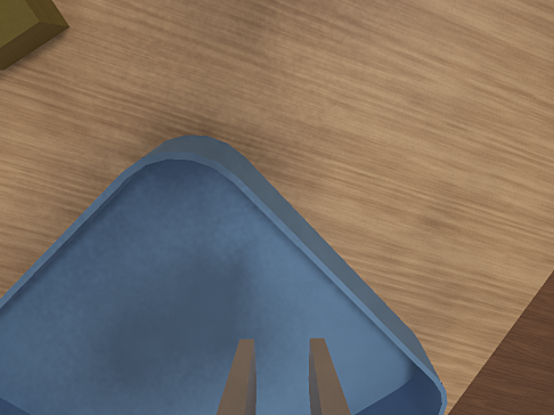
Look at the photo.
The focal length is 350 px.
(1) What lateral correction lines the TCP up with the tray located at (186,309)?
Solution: left by 5.4 centimeters
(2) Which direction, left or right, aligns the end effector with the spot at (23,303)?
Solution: left
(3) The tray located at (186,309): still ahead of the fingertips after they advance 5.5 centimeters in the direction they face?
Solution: yep
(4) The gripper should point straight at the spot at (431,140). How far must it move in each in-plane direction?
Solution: right by 7.3 centimeters and up by 3.8 centimeters
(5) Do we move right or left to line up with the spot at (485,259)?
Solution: right
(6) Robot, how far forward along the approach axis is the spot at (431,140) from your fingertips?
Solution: roughly 10.0 centimeters
